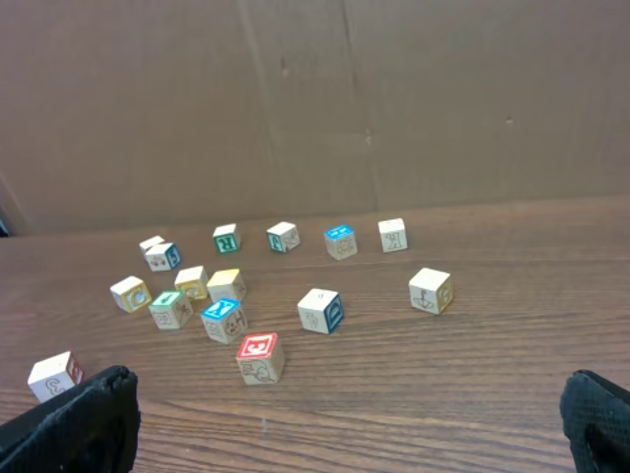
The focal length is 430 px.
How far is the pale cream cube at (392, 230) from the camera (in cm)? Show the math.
Real size ≈ 3.9 cm
Edge pixels: (390, 219), (396, 250)
Apparent size = √((396 - 390)² + (250 - 219)²) = 32 px
Depth = focal length × real size / apparent size = 430 × 3.9 / 32 = 52.4 cm
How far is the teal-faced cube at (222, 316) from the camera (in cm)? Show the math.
Real size ≈ 4.2 cm
Edge pixels: (216, 302), (233, 340)
Apparent size = √((233 - 216)² + (340 - 302)²) = 42 px
Depth = focal length × real size / apparent size = 430 × 4.2 / 42 = 43.0 cm
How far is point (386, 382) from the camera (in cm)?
33.7
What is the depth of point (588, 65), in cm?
50.0
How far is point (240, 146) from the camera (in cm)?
66.6
